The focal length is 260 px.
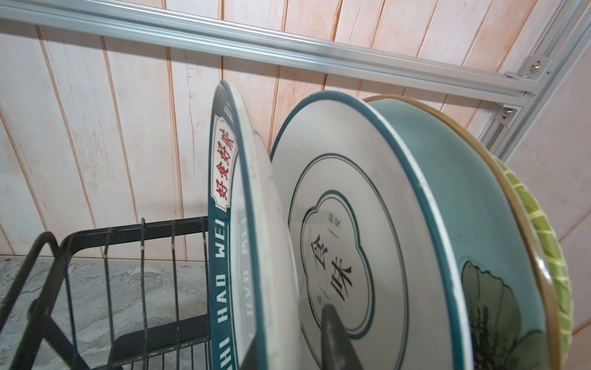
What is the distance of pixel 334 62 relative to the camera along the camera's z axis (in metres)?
0.30

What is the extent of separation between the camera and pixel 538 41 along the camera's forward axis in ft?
1.09

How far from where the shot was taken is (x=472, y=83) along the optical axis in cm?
32.8

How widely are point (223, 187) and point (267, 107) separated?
0.644 ft

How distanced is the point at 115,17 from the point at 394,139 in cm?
31.8

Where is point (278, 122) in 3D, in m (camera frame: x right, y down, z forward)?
(-0.026, -0.088, 0.383)

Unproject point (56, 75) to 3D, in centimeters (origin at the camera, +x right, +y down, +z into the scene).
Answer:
(-30.3, -13.1, 32.6)

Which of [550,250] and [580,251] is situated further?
[580,251]

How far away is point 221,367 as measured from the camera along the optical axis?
0.19 meters

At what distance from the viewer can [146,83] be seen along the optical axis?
0.34 metres

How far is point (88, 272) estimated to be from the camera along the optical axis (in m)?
0.45

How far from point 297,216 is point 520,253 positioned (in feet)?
0.47

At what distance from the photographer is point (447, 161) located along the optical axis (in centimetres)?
11.3

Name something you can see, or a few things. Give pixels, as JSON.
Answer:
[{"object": "black dish rack", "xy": [139, 266]}, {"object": "dark ring", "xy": [347, 226]}]

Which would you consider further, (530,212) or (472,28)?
(472,28)

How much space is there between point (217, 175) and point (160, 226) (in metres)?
0.07

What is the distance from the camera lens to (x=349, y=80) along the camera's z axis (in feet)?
1.17

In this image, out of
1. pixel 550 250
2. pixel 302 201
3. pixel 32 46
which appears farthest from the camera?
pixel 32 46
